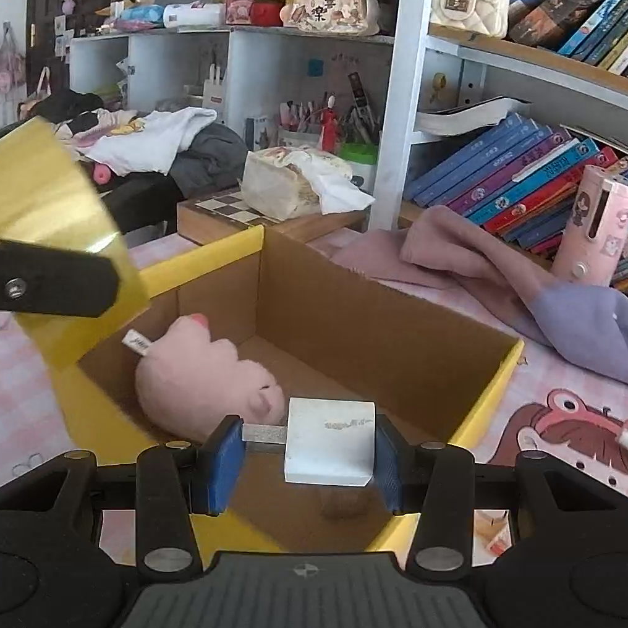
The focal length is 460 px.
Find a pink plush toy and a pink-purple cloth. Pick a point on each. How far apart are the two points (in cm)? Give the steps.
Pink plush toy: at (201, 380), depth ≈ 31.0 cm
Pink-purple cloth: at (553, 306), depth ≈ 45.5 cm
Difference across the image ≈ 35.0 cm
Depth difference = 45.5 − 31.0 = 14.5 cm
Straight-line distance = √(difference across the image² + depth difference²) = √(35.0² + 14.5²) = 37.9 cm
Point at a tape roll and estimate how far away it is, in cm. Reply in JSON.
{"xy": [34, 195], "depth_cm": 12.0}
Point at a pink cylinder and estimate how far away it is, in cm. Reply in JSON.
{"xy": [596, 219], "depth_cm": 46.5}
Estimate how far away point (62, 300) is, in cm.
11.3
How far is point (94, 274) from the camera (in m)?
0.122
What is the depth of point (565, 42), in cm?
46.8
